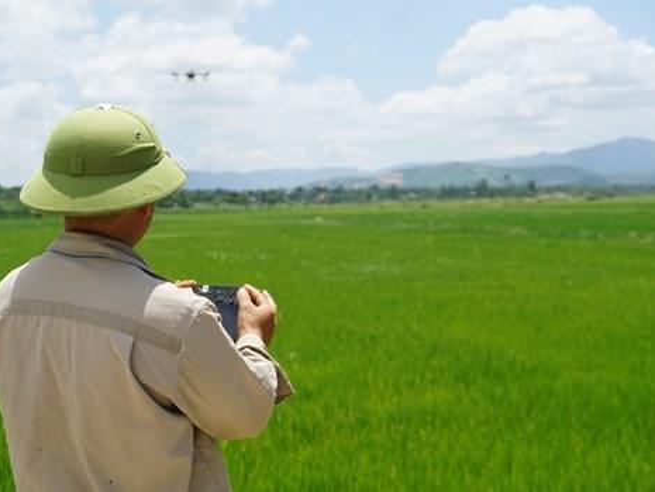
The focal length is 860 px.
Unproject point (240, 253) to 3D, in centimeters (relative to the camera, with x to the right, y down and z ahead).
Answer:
(-231, 19, 2270)

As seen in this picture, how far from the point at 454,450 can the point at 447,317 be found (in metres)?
5.72

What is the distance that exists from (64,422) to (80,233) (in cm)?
40

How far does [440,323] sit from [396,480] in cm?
580

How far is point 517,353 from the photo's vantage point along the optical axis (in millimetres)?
8209

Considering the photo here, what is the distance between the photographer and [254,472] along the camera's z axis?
4.50 metres

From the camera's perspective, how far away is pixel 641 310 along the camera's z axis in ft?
36.7

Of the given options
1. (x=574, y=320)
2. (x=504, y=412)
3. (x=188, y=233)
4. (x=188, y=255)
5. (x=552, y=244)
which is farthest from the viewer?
(x=188, y=233)

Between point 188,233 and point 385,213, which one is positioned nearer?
point 188,233

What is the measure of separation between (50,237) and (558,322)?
926 inches

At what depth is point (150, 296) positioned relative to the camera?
1675 mm

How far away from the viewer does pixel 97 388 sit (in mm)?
1711

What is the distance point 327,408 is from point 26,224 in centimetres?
4252

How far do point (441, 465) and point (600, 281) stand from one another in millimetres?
11382

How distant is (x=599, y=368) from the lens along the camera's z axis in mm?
7467

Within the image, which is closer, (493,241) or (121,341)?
(121,341)

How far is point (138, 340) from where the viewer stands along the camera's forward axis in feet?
5.47

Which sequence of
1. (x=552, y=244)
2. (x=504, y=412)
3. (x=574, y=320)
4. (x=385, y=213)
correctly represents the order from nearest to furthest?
(x=504, y=412)
(x=574, y=320)
(x=552, y=244)
(x=385, y=213)

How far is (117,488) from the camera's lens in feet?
5.88

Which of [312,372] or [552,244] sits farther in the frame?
[552,244]

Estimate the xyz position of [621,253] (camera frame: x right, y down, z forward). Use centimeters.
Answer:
(764, 18, 2240)

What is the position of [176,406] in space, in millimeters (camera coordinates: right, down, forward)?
(-307, 327, 1751)

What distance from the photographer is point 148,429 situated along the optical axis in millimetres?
1742
